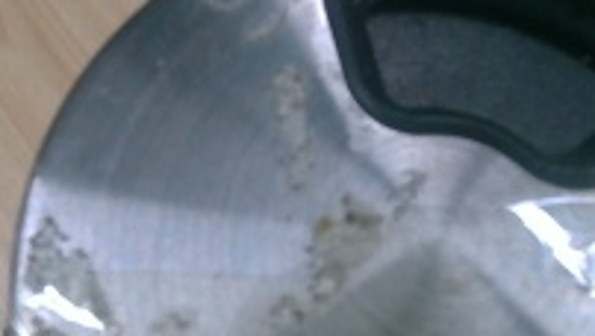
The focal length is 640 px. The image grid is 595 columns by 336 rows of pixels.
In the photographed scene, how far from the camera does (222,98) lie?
0.258ft

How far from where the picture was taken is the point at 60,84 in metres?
0.24

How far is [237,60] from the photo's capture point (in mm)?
80

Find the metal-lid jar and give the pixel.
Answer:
(449, 252)

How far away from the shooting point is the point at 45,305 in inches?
2.67

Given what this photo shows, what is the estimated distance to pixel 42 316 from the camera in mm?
67

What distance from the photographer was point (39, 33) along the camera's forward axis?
9.96 inches

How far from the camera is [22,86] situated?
0.24m

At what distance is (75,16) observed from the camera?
25.6 cm
